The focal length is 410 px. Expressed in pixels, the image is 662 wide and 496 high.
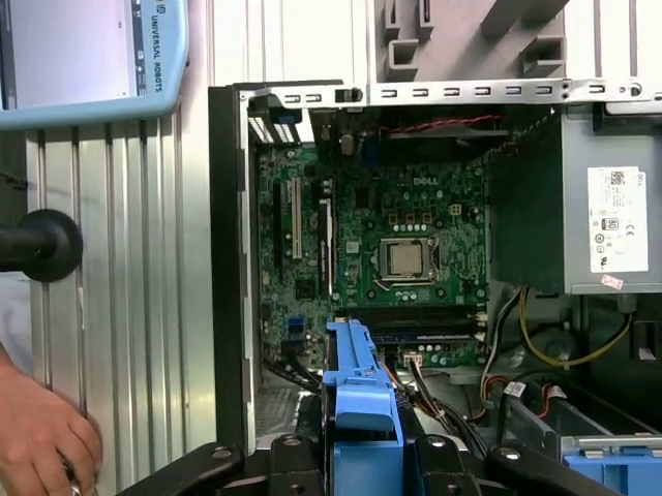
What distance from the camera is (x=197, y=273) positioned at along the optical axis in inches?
18.20

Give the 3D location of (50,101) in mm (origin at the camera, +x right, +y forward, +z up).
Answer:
(-304, 438, 164)

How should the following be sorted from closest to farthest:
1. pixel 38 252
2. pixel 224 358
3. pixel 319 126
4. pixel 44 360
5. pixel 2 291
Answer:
pixel 224 358 < pixel 319 126 < pixel 38 252 < pixel 44 360 < pixel 2 291

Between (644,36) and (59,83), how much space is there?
0.647 metres

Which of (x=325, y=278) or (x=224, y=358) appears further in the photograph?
(x=325, y=278)

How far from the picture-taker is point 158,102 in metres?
0.422

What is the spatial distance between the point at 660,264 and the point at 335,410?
29.3 cm

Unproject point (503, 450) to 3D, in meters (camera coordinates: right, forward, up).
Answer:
(0.045, 0.107, -0.052)

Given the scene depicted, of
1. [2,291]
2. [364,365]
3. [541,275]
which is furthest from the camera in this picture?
[2,291]

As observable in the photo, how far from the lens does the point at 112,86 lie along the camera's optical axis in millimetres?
432

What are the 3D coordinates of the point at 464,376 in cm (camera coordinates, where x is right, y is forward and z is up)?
(14.6, 44.5, -13.6)

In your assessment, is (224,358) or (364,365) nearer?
(364,365)

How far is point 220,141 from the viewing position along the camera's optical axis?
0.948 feet

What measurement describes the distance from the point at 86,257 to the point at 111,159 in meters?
0.116

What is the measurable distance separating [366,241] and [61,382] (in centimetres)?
38.6

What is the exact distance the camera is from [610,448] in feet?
0.968

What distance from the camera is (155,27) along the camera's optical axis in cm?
42.1

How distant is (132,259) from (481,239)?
0.390 metres

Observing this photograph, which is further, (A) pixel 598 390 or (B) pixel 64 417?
(B) pixel 64 417

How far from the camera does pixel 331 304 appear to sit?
0.442 metres

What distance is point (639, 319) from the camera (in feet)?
1.146

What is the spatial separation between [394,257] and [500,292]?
0.126 meters

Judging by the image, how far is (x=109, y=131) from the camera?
0.464 meters
